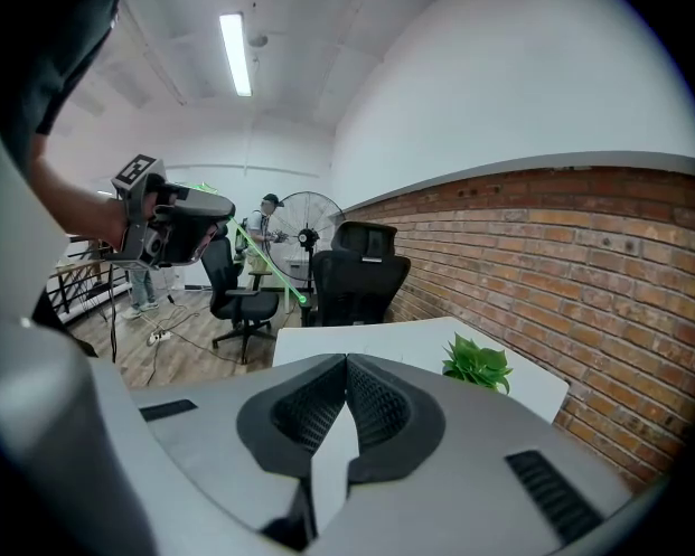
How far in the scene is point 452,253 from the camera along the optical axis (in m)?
0.81

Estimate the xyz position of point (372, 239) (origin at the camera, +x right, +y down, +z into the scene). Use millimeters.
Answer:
(112, -173, 755)

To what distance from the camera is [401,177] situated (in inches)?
39.29

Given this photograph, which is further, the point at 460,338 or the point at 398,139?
the point at 398,139

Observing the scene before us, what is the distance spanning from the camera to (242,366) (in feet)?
4.06

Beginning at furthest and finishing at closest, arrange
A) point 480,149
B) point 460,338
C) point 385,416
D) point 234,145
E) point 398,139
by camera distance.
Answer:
point 234,145 > point 398,139 > point 480,149 > point 460,338 > point 385,416

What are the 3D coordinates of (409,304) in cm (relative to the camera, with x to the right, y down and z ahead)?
(42.8, 18.9, 113.8)

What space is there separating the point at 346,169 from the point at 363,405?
2.49 m

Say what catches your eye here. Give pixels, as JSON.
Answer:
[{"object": "star stick", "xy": [302, 299]}]

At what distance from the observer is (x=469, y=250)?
71.7 cm

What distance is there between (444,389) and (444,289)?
932 millimetres

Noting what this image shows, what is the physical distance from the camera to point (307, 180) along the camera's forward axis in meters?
2.85

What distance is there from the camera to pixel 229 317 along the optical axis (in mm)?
1244

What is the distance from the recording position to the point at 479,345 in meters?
0.54

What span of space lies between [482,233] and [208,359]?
2172 mm

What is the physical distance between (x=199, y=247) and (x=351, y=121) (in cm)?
275.6

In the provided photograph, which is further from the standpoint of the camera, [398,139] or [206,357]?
[206,357]

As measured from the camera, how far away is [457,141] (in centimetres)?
57.3
